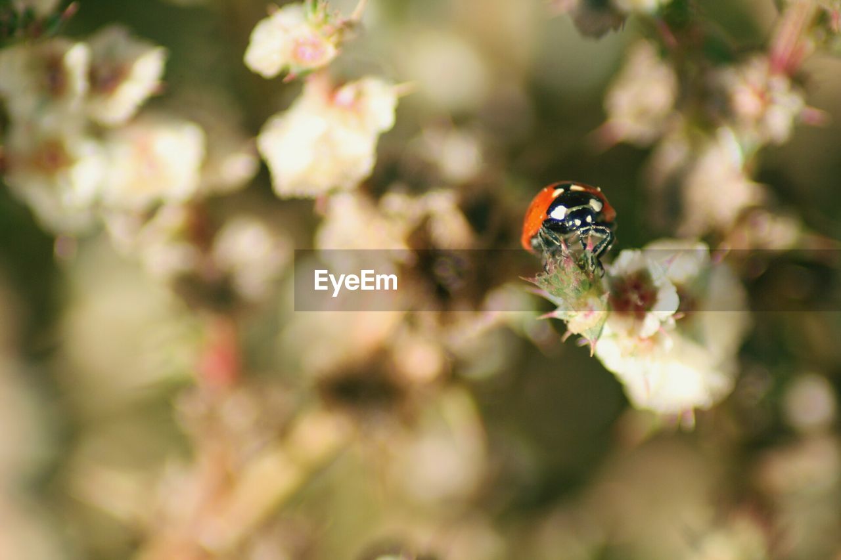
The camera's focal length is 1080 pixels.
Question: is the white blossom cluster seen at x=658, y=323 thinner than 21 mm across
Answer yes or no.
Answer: Yes.

